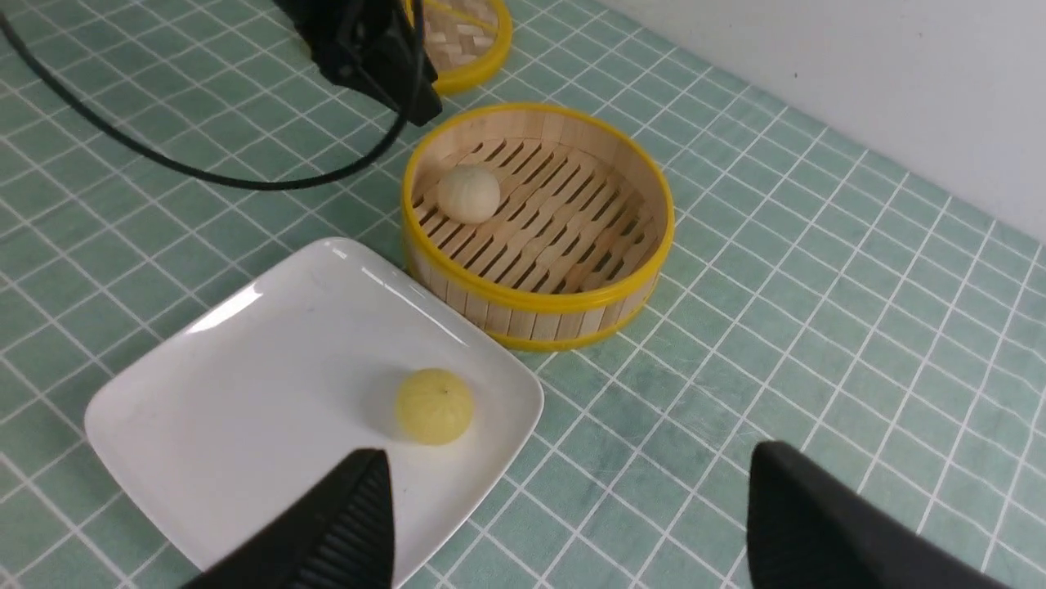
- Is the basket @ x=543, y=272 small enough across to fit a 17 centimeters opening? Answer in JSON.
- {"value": false}
